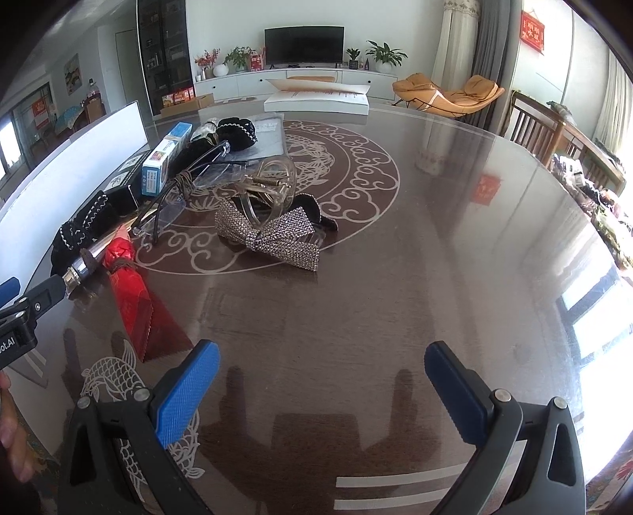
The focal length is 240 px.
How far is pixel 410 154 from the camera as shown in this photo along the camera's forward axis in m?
0.290

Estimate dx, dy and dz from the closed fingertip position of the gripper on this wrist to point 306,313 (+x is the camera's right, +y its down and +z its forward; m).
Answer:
(-0.009, -0.011, 0.017)

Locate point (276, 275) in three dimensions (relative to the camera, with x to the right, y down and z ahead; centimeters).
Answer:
(-3.0, 0.2, 16.4)

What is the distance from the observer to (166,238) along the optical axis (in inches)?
7.28

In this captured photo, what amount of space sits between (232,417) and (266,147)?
0.279 meters

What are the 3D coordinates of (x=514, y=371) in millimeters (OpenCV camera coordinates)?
(134, 68, 118)

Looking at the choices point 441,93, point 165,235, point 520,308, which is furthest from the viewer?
point 441,93

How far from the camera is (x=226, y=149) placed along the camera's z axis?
9.08 inches

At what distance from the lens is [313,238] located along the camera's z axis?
0.598 ft

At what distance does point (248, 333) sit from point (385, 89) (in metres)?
2.947

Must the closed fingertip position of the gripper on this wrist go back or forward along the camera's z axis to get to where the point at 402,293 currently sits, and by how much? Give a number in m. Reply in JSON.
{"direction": "forward", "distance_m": 0.027}

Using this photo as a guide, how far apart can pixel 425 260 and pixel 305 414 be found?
0.136m

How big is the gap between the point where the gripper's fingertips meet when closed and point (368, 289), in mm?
49

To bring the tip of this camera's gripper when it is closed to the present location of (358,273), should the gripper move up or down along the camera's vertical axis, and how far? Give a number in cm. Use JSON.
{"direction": "up", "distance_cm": 3.6}

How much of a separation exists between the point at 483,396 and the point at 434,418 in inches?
2.36

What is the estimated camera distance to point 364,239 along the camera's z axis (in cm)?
18.5

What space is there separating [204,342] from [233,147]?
0.233 metres

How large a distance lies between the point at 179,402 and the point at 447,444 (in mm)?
133

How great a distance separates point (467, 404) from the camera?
0.065 meters

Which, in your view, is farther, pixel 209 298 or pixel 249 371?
pixel 209 298

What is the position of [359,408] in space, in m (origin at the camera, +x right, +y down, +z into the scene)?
(0.020, 0.071, 0.113)

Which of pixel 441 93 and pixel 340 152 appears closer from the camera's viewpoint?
pixel 340 152

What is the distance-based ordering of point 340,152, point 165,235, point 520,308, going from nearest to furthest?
1. point 520,308
2. point 165,235
3. point 340,152

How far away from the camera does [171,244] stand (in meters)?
0.180

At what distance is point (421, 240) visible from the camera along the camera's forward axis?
18.7 centimetres

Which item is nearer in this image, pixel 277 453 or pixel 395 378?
pixel 277 453

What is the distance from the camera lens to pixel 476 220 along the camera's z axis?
0.688 ft
